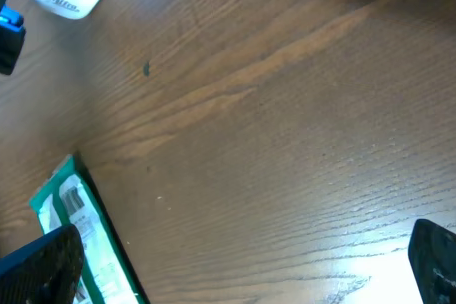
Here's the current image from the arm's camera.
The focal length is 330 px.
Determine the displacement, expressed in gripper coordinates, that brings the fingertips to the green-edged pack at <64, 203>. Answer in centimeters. It's 23.7 centimeters to the left, 19.4 centimeters down and 27.9 centimeters forward.
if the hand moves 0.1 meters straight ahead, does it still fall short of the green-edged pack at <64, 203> yes
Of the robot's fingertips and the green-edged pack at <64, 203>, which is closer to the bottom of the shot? The robot's fingertips are nearer the bottom of the shot than the green-edged pack at <64, 203>.
